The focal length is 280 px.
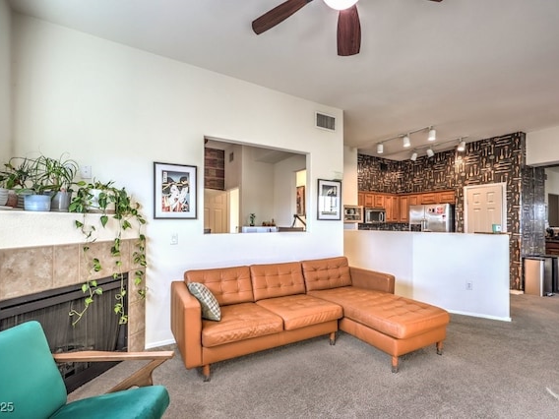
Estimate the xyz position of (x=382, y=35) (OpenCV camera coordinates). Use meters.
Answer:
(0.93, -1.58, 2.58)

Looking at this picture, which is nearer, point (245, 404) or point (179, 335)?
point (245, 404)

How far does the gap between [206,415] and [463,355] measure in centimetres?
242

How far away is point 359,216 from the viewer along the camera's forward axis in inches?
250

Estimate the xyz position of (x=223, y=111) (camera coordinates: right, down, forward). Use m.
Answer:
(-0.66, -1.16, 3.31)

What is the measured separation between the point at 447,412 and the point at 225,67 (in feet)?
11.9

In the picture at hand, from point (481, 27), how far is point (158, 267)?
12.2 ft

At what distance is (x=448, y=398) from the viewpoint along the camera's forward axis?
208 cm

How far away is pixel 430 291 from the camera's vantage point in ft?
14.2

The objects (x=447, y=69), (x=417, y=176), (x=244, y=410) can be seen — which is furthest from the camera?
(x=417, y=176)

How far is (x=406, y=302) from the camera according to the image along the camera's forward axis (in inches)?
114

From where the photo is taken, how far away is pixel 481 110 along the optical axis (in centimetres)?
429

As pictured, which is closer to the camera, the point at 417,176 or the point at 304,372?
the point at 304,372

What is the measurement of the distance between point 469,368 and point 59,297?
11.3 feet

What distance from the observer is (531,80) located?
11.1 feet

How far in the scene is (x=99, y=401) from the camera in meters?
1.36

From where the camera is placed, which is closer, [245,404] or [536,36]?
[245,404]

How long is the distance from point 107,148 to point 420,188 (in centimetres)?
689

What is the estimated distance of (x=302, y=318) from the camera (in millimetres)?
2637

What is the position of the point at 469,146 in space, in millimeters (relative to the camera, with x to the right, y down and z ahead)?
(4038, -1348, 6070)

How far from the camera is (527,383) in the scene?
2.30 m

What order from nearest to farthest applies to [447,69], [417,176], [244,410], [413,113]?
[244,410], [447,69], [413,113], [417,176]

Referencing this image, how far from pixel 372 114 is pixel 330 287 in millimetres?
2769
